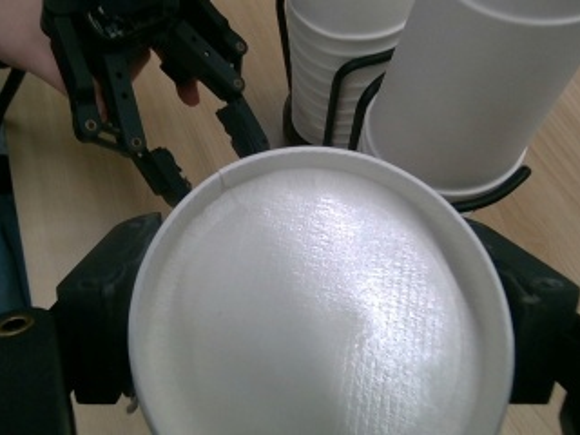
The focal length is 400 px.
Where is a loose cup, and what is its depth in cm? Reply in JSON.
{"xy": [316, 307], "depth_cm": 7.3}
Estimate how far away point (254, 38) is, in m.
0.424
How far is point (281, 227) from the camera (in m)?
0.079
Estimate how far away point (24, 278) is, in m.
0.359
